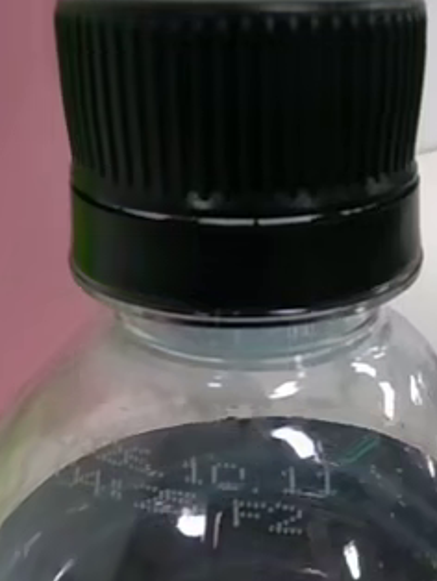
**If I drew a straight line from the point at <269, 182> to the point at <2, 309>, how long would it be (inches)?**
Just about 9.2 inches.

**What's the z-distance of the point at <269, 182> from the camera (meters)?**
Somewhere near 0.083 meters.

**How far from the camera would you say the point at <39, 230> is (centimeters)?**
29.9 centimeters, roughly.

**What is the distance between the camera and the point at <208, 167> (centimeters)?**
Depth: 8.3 centimeters.

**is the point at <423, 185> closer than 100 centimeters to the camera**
yes

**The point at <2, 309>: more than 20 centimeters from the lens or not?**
yes

